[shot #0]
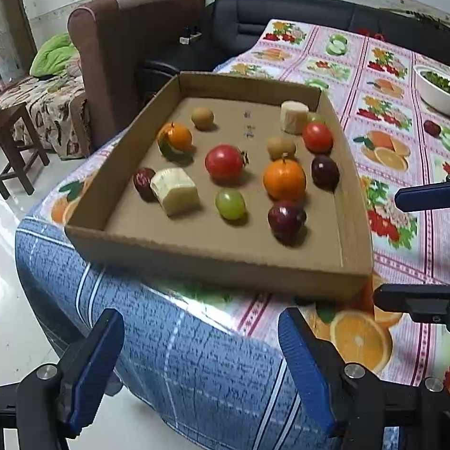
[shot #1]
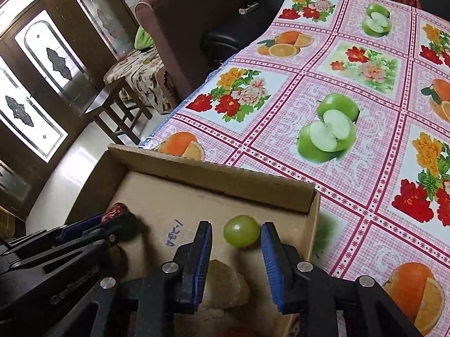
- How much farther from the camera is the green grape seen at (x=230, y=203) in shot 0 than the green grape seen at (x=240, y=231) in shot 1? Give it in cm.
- 9.2 centimeters.
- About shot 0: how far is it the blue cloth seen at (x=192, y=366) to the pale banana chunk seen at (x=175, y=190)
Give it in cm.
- 12.7 centimeters.
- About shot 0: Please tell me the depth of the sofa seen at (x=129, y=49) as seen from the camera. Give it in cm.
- 121.5 centimeters.
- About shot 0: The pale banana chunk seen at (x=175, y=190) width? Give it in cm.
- 3.1 centimeters.
